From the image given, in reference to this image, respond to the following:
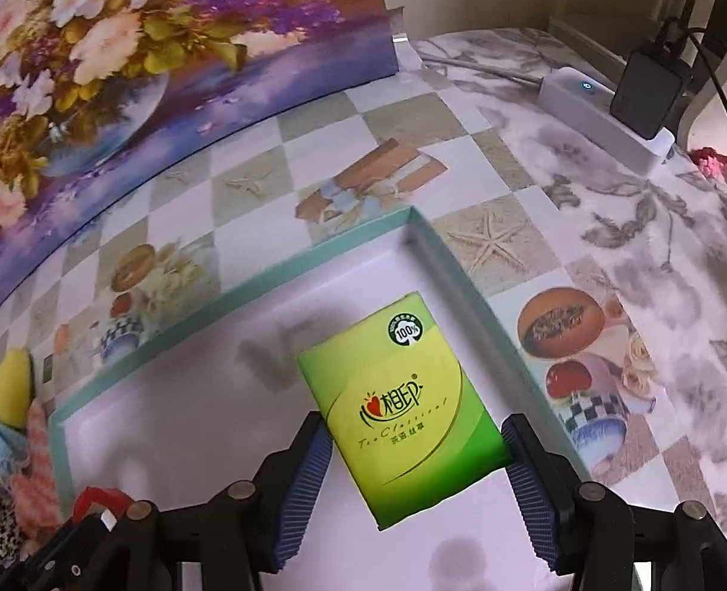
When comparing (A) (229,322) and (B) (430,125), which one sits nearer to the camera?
(A) (229,322)

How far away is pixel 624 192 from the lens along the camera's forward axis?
0.673 feet

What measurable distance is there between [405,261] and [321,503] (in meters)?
0.138

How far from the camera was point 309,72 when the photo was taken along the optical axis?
0.928ft

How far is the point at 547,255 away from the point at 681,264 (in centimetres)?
10.3

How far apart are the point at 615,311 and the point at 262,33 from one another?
0.337 m

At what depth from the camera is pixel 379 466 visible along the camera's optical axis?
0.098 metres

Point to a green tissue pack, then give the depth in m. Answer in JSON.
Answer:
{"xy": [406, 397], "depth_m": 0.105}

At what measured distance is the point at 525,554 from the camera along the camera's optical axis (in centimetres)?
12.9

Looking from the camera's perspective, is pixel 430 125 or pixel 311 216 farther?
pixel 430 125

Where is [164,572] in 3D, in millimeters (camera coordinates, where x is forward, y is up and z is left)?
(53, -57, 46)

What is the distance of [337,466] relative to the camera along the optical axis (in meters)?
0.166

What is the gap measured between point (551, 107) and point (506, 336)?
21.8cm

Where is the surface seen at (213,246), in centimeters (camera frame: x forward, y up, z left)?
(24.4, 3.6, 10.7)

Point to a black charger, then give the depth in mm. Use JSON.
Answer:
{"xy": [614, 103], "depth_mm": 196}

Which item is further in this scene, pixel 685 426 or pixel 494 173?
pixel 494 173

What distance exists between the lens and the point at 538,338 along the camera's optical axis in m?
0.177

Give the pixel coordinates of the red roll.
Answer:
[98,499]

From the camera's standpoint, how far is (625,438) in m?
0.143

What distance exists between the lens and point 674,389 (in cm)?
14.5
